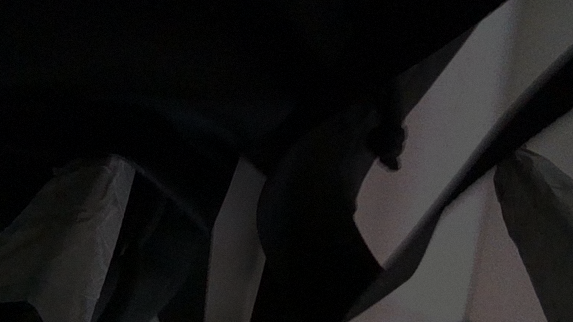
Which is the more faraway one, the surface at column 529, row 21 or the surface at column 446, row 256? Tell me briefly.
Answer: The surface at column 529, row 21 is deeper.
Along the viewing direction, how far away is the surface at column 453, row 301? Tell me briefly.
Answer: Around 57.9 centimetres.
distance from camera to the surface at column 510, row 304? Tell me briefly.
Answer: I'd estimate 61.1 centimetres.
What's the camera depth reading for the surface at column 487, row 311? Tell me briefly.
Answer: Its depth is about 62.1 centimetres.
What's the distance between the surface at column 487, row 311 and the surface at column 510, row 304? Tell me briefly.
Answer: 2.9 centimetres
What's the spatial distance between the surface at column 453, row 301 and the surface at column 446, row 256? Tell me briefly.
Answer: The distance is about 7.3 centimetres.
